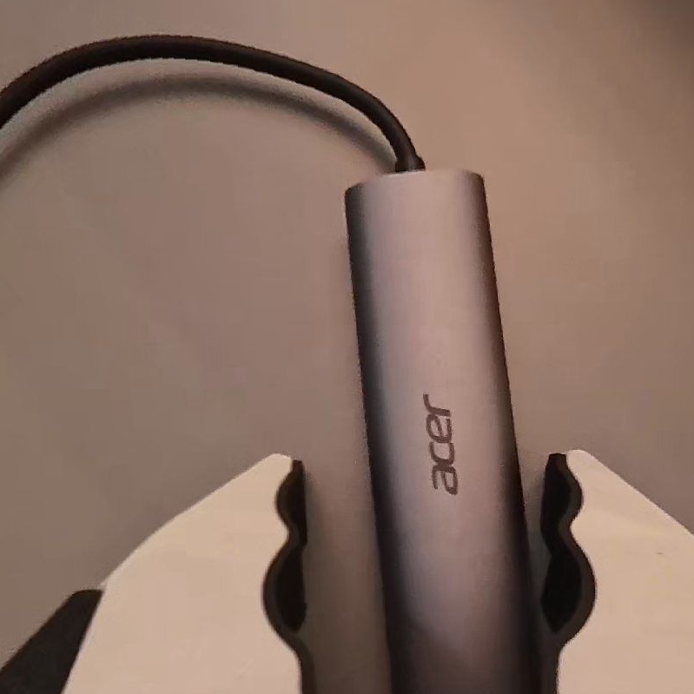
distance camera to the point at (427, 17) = 18 centimetres
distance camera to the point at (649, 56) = 17 centimetres
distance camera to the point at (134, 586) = 9 centimetres
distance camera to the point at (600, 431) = 14 centimetres
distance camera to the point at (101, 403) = 16 centimetres
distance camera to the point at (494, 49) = 17 centimetres
